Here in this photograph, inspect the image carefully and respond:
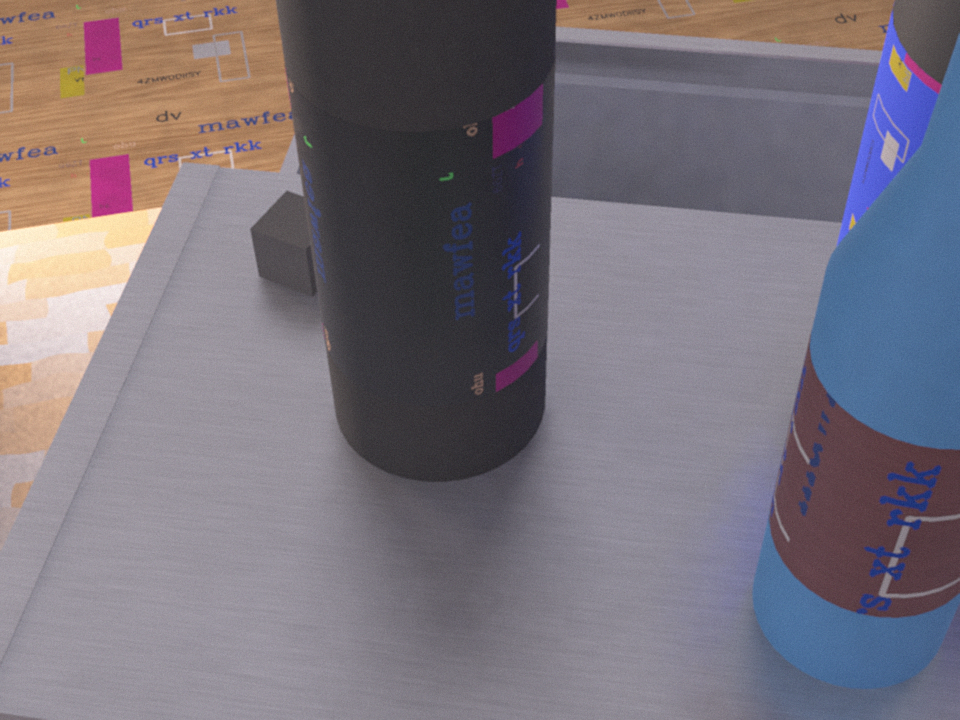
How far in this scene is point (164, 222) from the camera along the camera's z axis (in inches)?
22.18

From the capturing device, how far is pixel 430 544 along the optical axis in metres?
0.455

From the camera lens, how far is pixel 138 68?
2.327 metres

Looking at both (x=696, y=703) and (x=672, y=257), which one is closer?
(x=696, y=703)

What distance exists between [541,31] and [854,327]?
113mm

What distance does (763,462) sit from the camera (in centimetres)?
47.5

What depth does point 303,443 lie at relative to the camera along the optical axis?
0.484 meters

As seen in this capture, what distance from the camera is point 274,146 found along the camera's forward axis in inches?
85.84

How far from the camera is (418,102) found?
1.162ft

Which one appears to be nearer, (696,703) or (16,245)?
(696,703)

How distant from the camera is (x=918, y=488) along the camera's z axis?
1.127 ft

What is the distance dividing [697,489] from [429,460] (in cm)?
9.1

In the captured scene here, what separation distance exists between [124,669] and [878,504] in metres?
0.231

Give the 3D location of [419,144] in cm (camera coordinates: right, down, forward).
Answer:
(-1.6, -5.7, 36.4)

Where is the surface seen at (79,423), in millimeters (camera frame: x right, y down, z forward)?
(-143, 23, 492)

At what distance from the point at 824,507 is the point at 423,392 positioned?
0.133m

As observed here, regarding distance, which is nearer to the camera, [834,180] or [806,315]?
[806,315]
